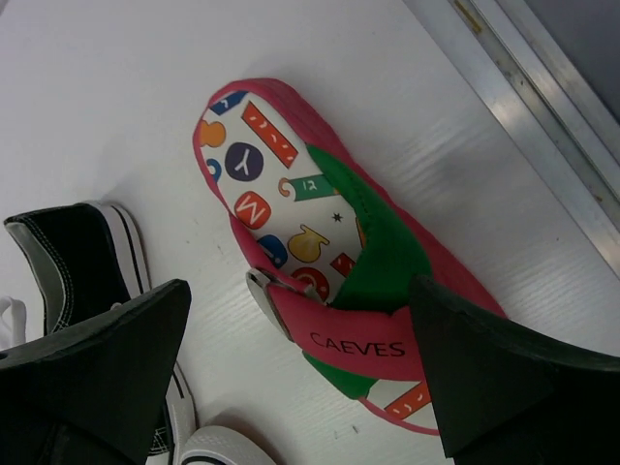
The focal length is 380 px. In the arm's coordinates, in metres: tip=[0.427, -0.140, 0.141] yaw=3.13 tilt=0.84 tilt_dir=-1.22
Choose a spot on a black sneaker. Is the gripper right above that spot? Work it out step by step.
Black sneaker: at (80, 247)
Going straight down, the gripper lands at: (351, 256)
Error right in the picture ≈ -0.196 m
Error up in the picture ≈ 0.001 m
Picture right, in the arm's axes = (cos(yaw), sin(yaw)) = (cos(3.13), sin(3.13)) = (-1.000, 0.012)
Picture up, in the arm's axes = (-sin(yaw), cos(yaw)) = (-0.012, -1.000)
Move = error right · picture right + error up · picture up = -0.196 · (-1.000, 0.012) + 0.001 · (-0.012, -1.000) = (0.196, -0.003) m
Goal = tip + move = (0.427, -0.140) + (0.196, -0.003) = (0.623, -0.143) m
Distance to move = √(0.196² + (-0.003)²) = 0.196 m
Lined up (within 0.02 m)? 0.196 ≥ 0.02, so no
